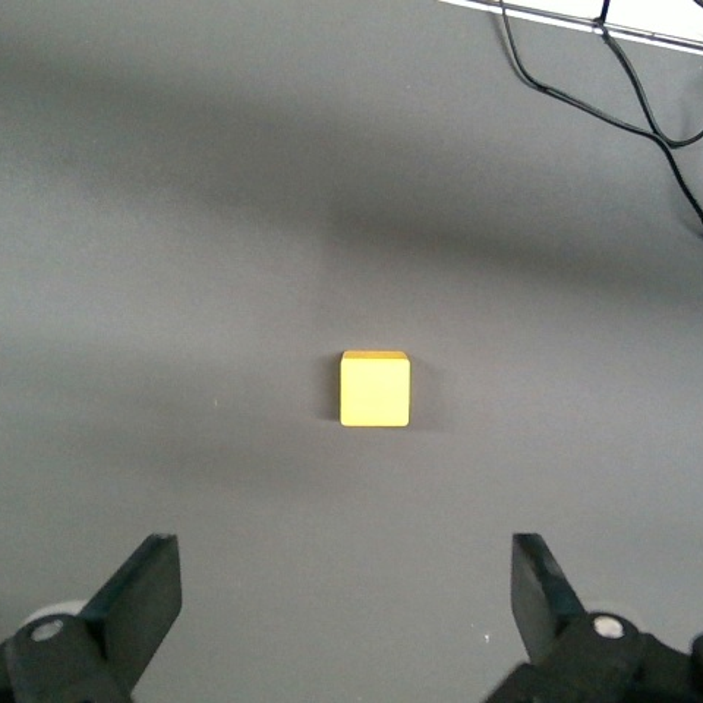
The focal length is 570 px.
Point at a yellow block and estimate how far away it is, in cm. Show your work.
Pixel: (375, 377)
Opposite edges: (341, 388), (409, 388)
Apparent span = 409 − 341 = 68 px
Actual span ≈ 4.9 cm
Depth = focal length × actual span / apparent span = 570 × 4.9 / 68 = 41.1 cm
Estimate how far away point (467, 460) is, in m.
0.473
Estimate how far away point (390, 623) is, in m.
0.487
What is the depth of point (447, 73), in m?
0.440
